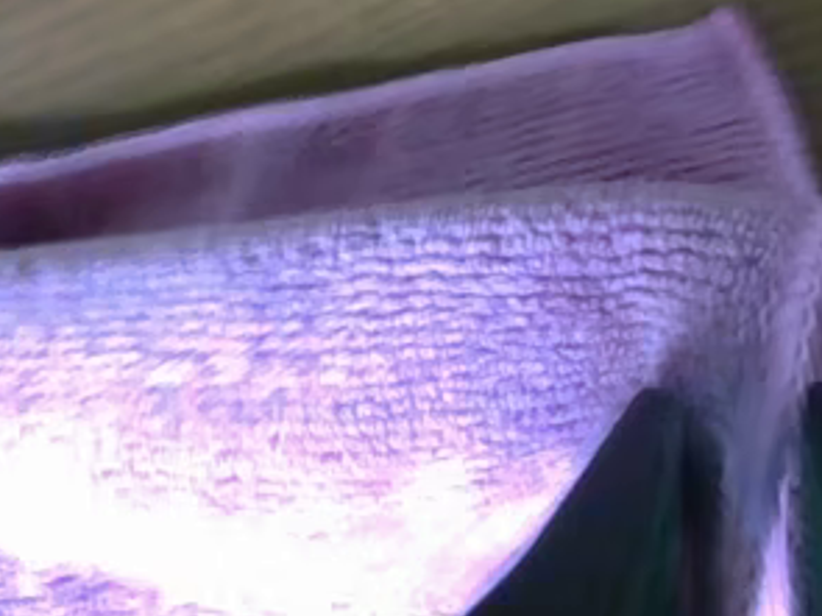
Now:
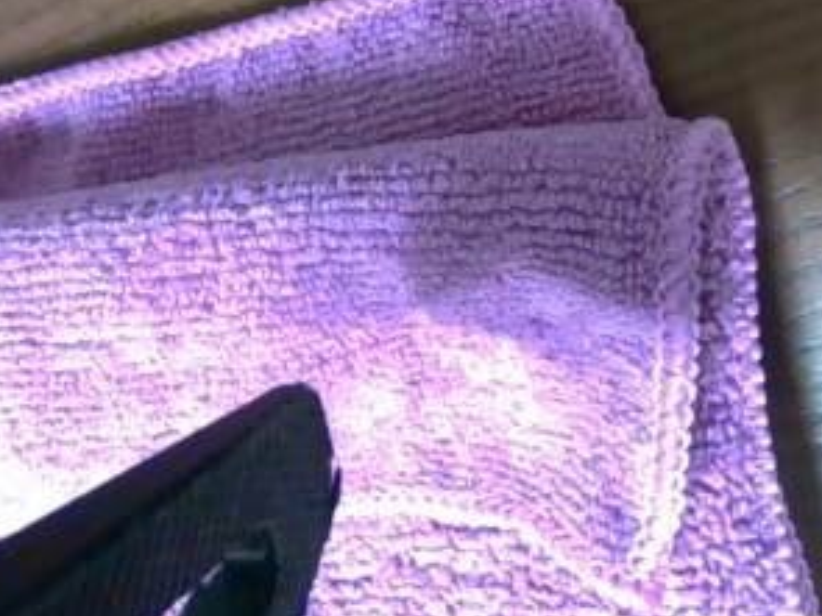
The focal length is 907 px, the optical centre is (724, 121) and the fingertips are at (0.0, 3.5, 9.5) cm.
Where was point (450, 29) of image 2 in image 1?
[609, 92]
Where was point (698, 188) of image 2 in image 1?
[817, 263]
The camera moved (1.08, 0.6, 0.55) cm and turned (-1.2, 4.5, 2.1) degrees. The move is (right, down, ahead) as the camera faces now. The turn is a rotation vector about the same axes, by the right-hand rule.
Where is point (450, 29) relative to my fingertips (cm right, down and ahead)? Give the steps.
In image 1: (609, 92)
Lens distortion: small
With the camera's turn undone = (609, 92) rotated by (1.2, -4.5, -2.1) degrees = (534, 78)
Shift in x = 534 - 450 = 84 px
Pixels from centre = 534 - 724 = -190 px
Depth = (focal length * move right - pixels from centre * move ahead) / shift = (907 * 1.08 - (-190) * 0.55) / 84 = (979.56 - (-104.5)) / 84 = 1084.06 / 84 = 12.9 cm
Right of the camera = (x - centre x) * depth / focal length = (450 - 724) * 12.9 / 907 = -3.9 cm
Down from the camera = (y - centre y) * depth / focal length = (29 - 121) * 12.9 / 907 = -1.3 cm
Offset = (right, down, depth) - fingertips = (-3.9, -1.3, 12.9) - (0.0, 3.5, 9.5) = (-3.9, -4.8, 3.4) cm
Between the fingers? no
